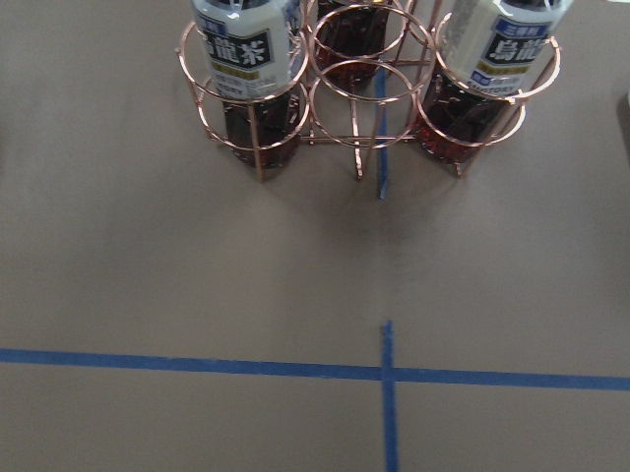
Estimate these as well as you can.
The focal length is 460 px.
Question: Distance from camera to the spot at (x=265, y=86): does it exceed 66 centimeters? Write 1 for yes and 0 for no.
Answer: 0

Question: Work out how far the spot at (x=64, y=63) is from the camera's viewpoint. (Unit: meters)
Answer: The depth is 0.443 meters.

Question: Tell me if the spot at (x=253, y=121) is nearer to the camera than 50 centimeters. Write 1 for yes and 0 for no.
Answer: 1

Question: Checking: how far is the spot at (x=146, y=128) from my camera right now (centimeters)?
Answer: Estimated at 41.9 centimeters.

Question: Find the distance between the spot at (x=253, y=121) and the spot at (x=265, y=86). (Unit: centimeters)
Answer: The distance is about 2.9 centimeters.

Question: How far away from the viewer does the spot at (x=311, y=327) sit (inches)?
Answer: 14.2 inches or so.

